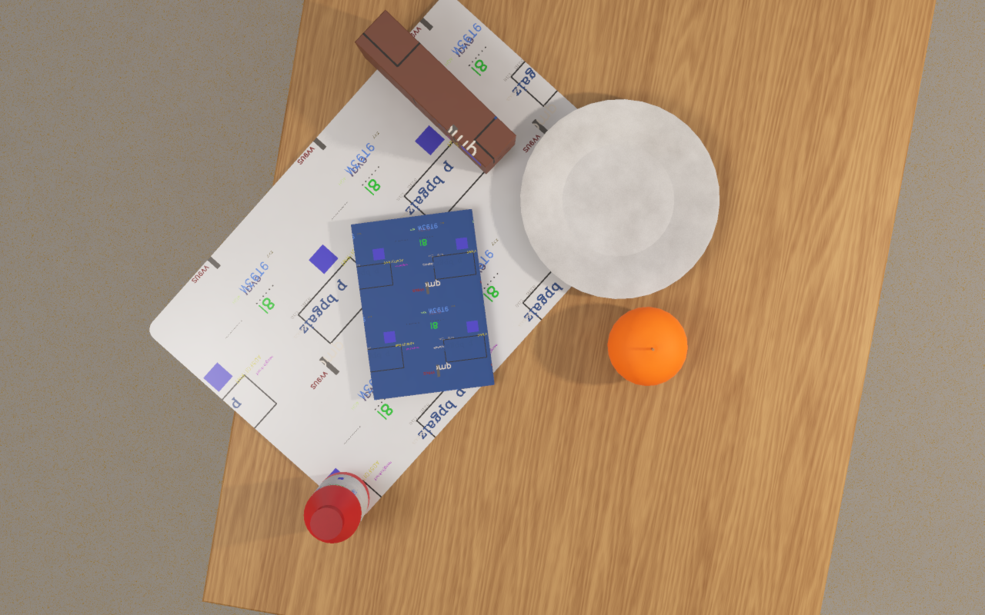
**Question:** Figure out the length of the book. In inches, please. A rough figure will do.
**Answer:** approximately 7 in

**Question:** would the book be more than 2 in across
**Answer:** yes

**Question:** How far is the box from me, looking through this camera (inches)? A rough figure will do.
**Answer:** approximately 45 in

